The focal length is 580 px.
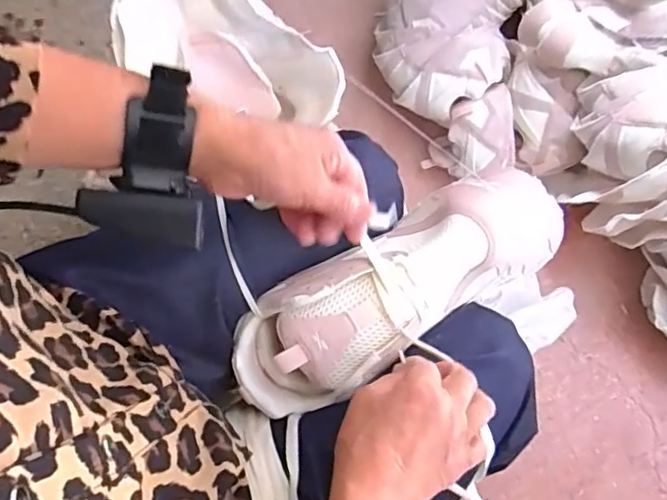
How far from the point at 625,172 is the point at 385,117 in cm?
33.6

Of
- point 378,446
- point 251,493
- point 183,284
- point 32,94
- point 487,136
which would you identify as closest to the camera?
point 32,94

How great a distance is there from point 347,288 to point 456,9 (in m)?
0.577

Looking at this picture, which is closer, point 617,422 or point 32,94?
point 32,94

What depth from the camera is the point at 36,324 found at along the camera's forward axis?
309 millimetres

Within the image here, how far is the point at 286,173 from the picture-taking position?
0.337 metres

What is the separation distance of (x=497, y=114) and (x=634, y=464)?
52.9 centimetres

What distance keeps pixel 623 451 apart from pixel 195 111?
79.5cm

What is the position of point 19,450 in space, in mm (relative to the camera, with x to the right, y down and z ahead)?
(-113, 72, 210)

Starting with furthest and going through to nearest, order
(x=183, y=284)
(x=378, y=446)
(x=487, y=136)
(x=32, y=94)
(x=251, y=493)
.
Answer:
(x=487, y=136), (x=183, y=284), (x=251, y=493), (x=378, y=446), (x=32, y=94)

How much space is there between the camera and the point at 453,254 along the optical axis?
1.474 feet

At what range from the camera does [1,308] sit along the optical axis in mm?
273

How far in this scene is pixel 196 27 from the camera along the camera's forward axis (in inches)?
18.61

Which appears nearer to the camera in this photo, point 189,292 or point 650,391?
point 189,292

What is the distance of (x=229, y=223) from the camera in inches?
17.45

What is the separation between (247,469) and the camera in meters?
0.401

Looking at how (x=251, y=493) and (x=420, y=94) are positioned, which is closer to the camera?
(x=251, y=493)

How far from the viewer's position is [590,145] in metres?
0.750

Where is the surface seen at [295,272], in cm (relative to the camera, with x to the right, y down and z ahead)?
(-3.0, 1.8, 46.5)

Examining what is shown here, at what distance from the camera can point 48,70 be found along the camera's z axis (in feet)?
0.921

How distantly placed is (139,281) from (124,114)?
0.504ft

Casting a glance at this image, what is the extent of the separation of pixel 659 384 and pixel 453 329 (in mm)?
552

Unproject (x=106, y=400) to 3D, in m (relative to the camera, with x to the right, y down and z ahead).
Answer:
(-0.122, 0.081, 0.314)
